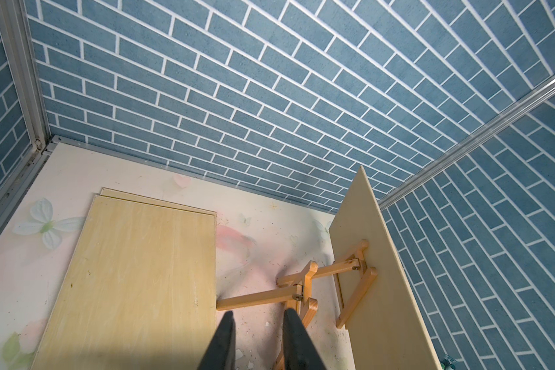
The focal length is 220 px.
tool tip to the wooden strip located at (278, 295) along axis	23.4 cm.
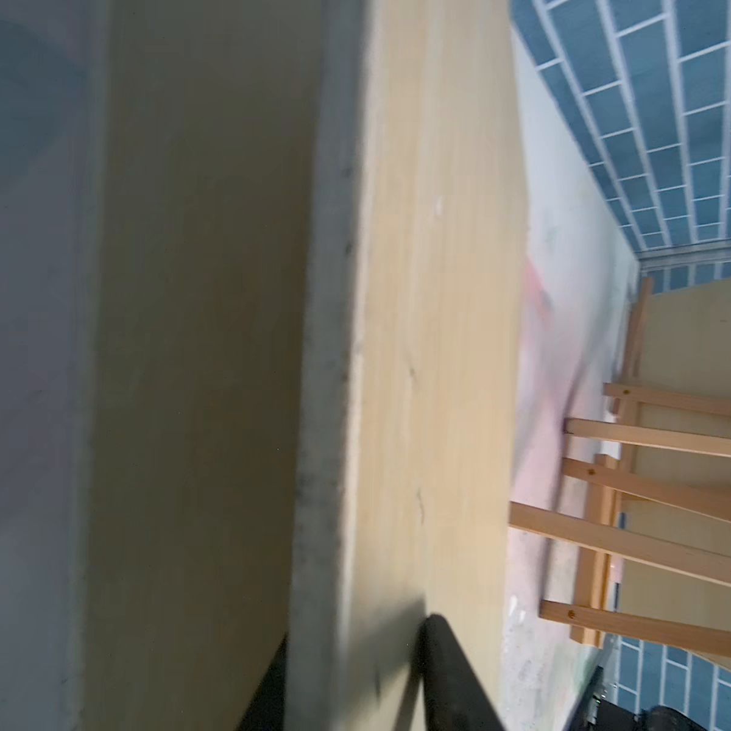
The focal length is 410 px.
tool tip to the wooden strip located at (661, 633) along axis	17.4 cm.
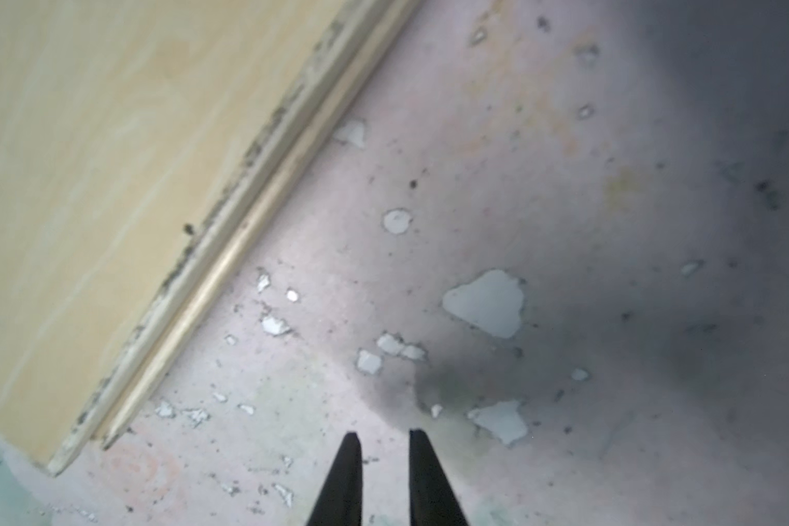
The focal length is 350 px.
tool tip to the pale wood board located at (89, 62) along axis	1.6 cm.
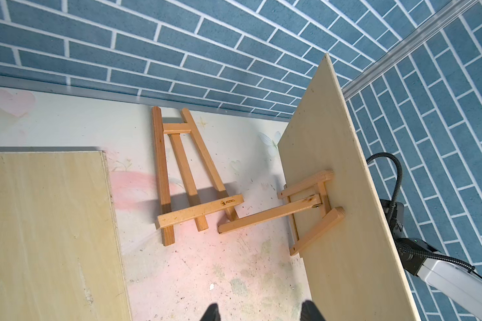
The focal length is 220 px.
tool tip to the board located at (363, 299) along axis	16.8 cm.
